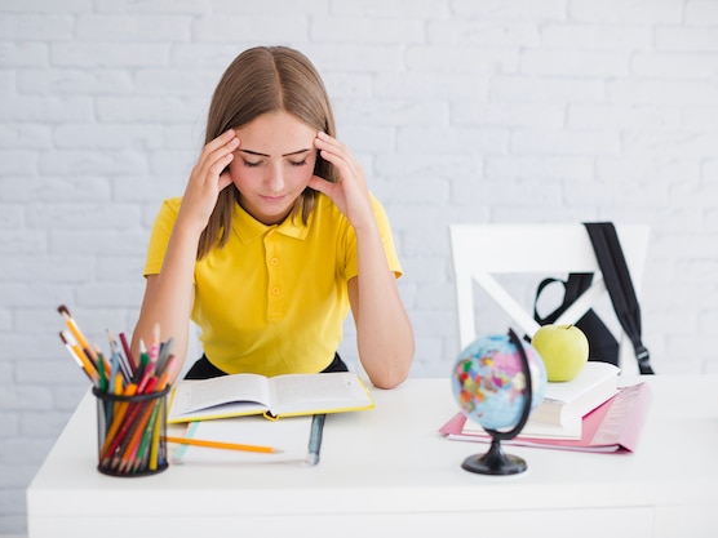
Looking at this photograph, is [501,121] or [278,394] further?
[501,121]

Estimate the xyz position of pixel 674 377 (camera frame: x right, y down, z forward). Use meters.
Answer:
(0.49, 0.17, 1.46)

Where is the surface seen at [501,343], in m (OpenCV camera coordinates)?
(0.15, 0.08, 0.98)

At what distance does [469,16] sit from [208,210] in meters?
1.12

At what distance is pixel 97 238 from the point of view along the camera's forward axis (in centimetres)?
231

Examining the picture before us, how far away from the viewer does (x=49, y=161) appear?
7.52ft

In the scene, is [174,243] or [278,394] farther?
[174,243]

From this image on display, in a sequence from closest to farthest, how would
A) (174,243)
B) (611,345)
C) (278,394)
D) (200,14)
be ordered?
1. (278,394)
2. (174,243)
3. (611,345)
4. (200,14)

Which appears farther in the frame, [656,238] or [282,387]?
[656,238]

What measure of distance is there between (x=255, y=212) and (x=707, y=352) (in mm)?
1425

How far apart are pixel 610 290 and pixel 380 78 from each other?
870 mm

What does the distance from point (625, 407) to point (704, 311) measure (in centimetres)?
134

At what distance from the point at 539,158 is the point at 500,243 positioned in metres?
0.67

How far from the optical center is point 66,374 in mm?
2356

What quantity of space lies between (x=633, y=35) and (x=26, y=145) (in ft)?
5.03

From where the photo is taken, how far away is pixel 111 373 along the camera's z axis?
3.17 ft

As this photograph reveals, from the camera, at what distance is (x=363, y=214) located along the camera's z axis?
1506 mm

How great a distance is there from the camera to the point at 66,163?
229 centimetres

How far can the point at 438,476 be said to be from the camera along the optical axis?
3.31 ft

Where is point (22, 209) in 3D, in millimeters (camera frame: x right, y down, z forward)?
(-824, -145, 2304)

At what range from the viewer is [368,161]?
2.35 m

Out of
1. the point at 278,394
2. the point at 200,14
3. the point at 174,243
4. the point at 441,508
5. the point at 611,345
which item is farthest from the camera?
the point at 200,14

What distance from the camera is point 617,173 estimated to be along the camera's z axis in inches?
95.1
